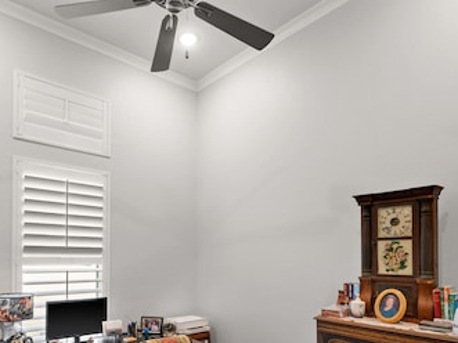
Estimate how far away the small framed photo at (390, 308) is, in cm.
227.8
